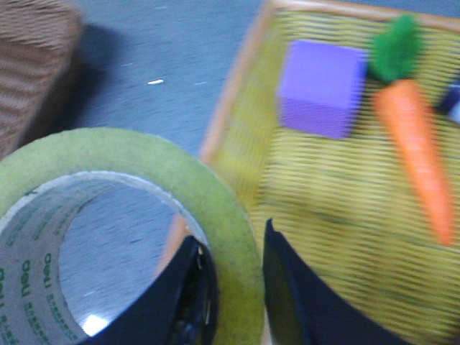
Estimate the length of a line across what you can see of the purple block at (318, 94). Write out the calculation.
Real span ~ 7.9 cm
Endpoints: (310, 131), (330, 44)
Span in pixels = sqrt((330 - 310)**2 + (131 - 44)**2) = 89 px
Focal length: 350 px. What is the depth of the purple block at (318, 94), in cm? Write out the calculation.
Distance = focal length * real span / span in pixels = 350 * 7.9 / 89 = 31.1 cm
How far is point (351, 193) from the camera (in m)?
0.330
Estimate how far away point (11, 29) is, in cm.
44.2
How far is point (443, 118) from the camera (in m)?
0.336
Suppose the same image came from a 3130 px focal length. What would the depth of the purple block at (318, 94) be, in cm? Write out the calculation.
Distance = focal length * real span / span in pixels = 3130 * 7.9 / 89 = 277.8 cm
